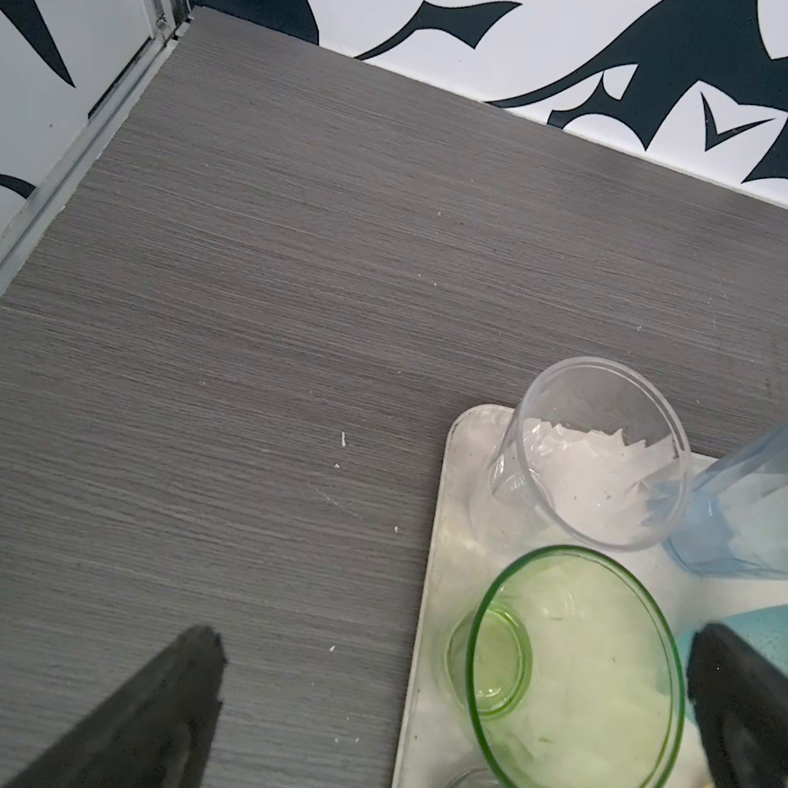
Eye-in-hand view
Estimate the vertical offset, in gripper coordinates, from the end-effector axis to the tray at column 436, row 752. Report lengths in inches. down by 8 inches
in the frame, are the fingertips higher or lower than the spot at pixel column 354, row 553 lower
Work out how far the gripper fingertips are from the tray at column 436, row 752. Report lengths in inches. around 9 inches
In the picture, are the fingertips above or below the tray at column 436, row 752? above
